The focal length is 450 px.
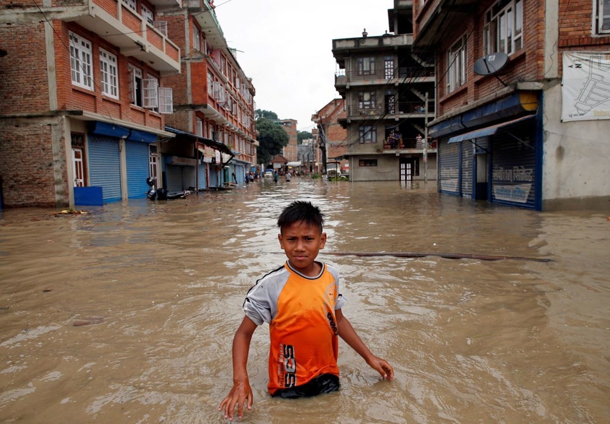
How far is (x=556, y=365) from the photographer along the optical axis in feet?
9.52

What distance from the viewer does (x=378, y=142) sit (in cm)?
4375

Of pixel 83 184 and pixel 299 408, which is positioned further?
pixel 83 184

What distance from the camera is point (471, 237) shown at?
7.92m

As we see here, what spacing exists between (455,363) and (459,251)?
3.93m

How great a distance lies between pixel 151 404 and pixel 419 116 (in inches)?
1700

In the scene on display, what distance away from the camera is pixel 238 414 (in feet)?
7.59

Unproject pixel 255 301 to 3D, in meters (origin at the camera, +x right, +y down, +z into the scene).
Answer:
(-0.27, 0.49, 2.48)

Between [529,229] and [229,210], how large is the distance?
9036mm

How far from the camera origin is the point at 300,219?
8.08 feet

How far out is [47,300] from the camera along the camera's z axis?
4461 millimetres

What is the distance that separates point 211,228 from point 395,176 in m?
36.0

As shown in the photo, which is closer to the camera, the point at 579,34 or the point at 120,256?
the point at 120,256

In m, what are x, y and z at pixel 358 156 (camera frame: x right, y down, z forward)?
(5.18, -5.42, 44.16)

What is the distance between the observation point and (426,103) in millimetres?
35875

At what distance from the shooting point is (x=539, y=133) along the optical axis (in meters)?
11.3

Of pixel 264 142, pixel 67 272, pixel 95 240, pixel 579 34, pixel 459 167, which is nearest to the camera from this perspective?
pixel 67 272

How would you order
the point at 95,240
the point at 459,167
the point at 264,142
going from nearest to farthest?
the point at 95,240 < the point at 459,167 < the point at 264,142

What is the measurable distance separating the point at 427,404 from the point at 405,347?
799mm

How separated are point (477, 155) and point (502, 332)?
14.1 m

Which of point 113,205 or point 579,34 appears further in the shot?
point 113,205

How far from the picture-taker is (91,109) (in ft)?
54.8

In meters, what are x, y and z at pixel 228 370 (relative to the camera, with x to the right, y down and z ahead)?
(-0.51, 1.05, 3.00)
